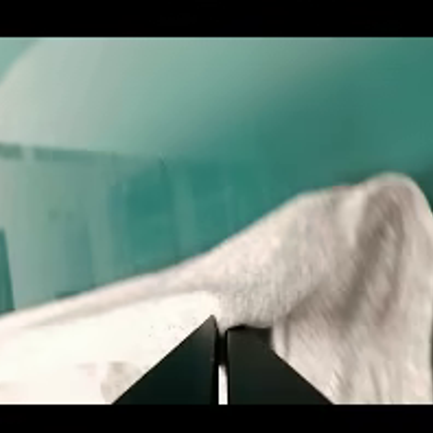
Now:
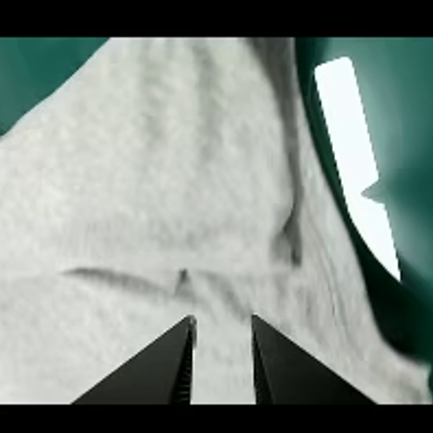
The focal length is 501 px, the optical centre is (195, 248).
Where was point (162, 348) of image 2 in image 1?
on the gripper
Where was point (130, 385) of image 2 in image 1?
on the gripper
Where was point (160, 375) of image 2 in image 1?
on the gripper
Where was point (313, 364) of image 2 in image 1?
on the gripper
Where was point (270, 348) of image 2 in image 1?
on the gripper
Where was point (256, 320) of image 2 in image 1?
on the gripper
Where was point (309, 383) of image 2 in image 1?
on the gripper
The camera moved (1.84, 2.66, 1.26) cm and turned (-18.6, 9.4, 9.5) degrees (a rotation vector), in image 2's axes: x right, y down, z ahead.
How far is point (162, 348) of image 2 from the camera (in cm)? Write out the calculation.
In image 1: it moves with the camera, so can't triangulate
Depth ≈ 16.3 cm
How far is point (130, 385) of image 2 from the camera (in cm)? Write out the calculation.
In image 1: it moves with the camera, so can't triangulate
Depth ≈ 13.6 cm
